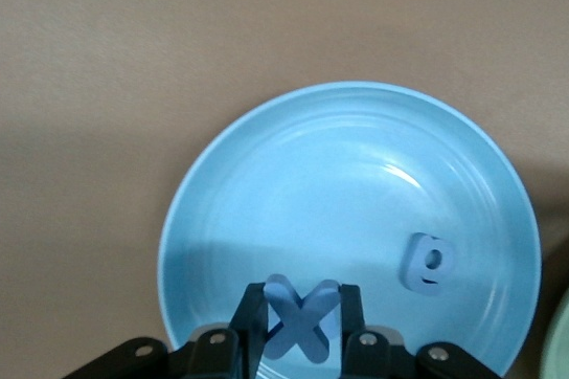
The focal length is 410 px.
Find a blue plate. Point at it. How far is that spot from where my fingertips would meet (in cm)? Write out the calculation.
Where the fingertips would meet: at (303, 320), depth ≈ 16.4 cm
Blue plate: at (317, 188), depth ≈ 22.1 cm
Forward = object depth − fingertip depth = 22.1 − 16.4 = 5.7 cm
Right of the fingertips ≈ 0.4 cm
Down from the fingertips ≈ -5.0 cm
Total distance = √(forward² + right² + down²) = √(5.7² + 0.4² + (-5.0)²) = 7.6 cm
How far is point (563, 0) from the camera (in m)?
0.226
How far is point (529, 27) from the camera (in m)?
0.227
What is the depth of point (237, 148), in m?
0.206
